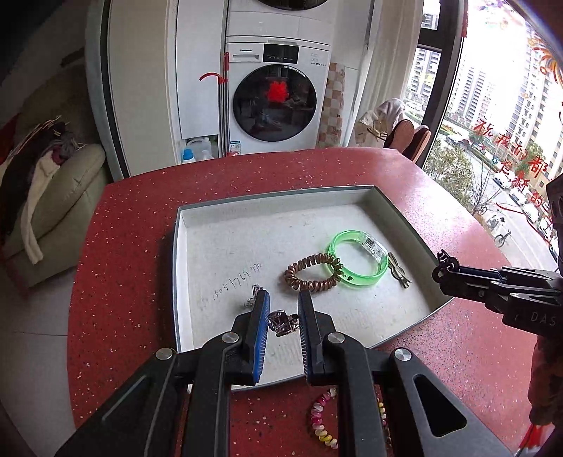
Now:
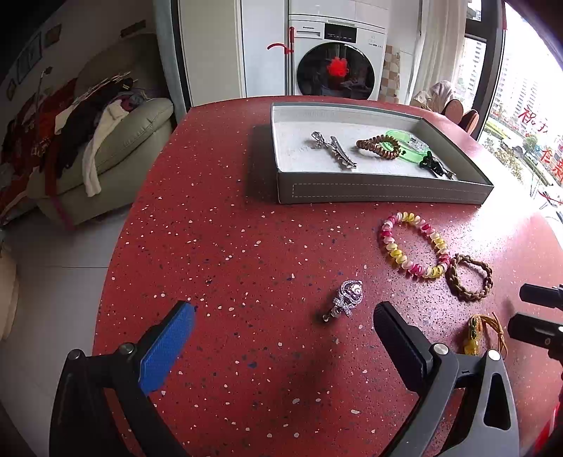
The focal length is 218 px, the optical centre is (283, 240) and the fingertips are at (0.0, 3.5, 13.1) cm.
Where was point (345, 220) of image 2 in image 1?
[271, 408]
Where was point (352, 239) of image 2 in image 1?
[279, 429]
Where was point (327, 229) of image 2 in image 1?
[253, 422]
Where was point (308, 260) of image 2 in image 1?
[238, 454]
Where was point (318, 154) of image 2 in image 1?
[239, 300]
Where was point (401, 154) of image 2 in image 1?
[344, 278]
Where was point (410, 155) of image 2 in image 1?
[355, 279]
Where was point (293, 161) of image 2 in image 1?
[206, 322]
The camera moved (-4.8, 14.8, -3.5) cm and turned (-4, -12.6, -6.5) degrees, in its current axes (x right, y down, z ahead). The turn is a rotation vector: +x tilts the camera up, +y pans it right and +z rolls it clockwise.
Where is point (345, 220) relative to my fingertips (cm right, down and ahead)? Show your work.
In image 1: (271, 408)
Lens distortion: too large to triangulate
Depth ≈ 18.6 cm
Right of the camera = (x − centre x) × depth ÷ focal length = (345 − 283) × 18.6 ÷ 218 = 5.3 cm
Down from the camera = (y − centre y) × depth ÷ focal length = (220 − 240) × 18.6 ÷ 218 = -1.7 cm
From the fingertips = (right, down, depth) − fingertips = (5.3, -1.7, 18.6) − (0.0, 3.5, 13.1) = (5.3, -5.2, 5.5) cm
If I closed now, would that point be between the fingertips? no
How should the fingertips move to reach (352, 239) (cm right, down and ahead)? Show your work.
In image 1: (279, 429)
Lens distortion: too large to triangulate
Depth ≈ 17.3 cm
Right of the camera = (x − centre x) × depth ÷ focal length = (352 − 283) × 17.3 ÷ 218 = 5.5 cm
Down from the camera = (y − centre y) × depth ÷ focal length = (239 − 240) × 17.3 ÷ 218 = -0.1 cm
From the fingertips = (right, down, depth) − fingertips = (5.5, -0.1, 17.3) − (0.0, 3.5, 13.1) = (5.5, -3.6, 4.2) cm
If I closed now, would that point be between the fingertips? no
